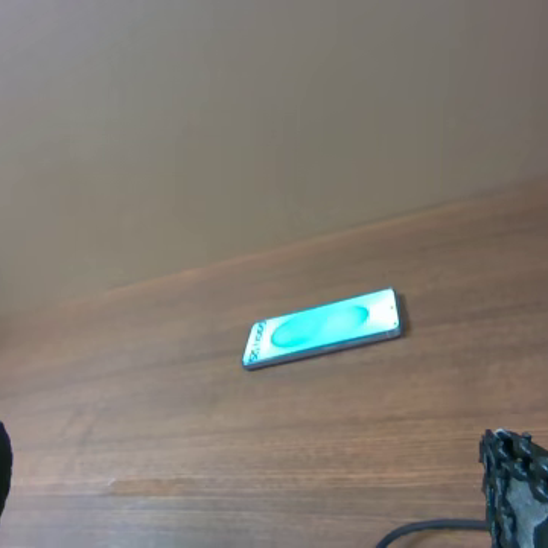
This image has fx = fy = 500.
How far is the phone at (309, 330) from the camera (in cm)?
46.1
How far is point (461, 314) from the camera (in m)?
0.40
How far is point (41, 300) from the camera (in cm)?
84.3
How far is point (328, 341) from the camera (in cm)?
42.6
